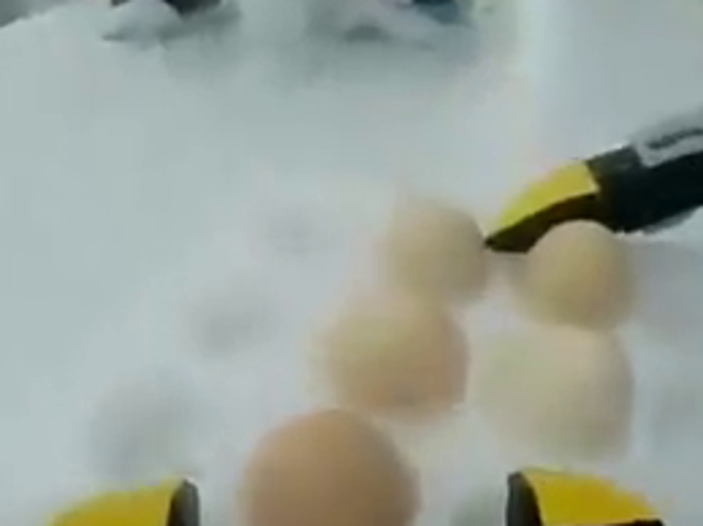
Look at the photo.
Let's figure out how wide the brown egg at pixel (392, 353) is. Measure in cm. Just about 4.4 centimeters.
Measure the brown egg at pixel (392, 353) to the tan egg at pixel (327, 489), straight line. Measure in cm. Roughly 4.9 centimeters.
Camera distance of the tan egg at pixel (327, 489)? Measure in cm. About 12.1 centimeters.
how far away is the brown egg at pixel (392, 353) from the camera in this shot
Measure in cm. Depth: 16.1 centimeters.
